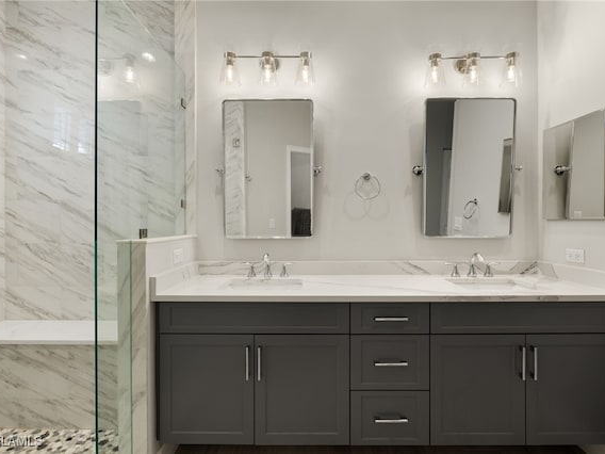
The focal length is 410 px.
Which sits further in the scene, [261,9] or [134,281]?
[261,9]

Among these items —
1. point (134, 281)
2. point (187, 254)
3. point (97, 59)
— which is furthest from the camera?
point (187, 254)

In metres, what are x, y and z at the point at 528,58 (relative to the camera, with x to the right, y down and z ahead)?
(1.42, -1.06, 2.52)

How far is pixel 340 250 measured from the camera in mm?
2547

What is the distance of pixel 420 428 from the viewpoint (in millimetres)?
1874

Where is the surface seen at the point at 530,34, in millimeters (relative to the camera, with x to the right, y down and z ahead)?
(1429, -1202, 2517)

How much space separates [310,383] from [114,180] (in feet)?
4.03

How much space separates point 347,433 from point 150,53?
6.71 ft

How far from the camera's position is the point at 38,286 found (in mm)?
2661

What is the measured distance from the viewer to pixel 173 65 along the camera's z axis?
2313mm

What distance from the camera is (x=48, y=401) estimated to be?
94.1 inches

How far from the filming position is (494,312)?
1870 mm

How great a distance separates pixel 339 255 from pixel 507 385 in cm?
114

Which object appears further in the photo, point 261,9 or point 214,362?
point 261,9

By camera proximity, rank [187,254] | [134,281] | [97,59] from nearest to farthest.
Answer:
1. [97,59]
2. [134,281]
3. [187,254]

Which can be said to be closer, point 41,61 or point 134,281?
point 134,281

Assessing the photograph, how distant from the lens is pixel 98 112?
4.96 feet

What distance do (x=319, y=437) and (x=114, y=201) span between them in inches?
54.1

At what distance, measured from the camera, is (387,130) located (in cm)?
253

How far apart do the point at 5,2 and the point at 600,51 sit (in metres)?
3.52

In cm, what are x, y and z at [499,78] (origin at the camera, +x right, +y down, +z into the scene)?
(123, -93, 251)

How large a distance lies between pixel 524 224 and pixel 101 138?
238 cm

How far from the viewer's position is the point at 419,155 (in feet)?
8.28
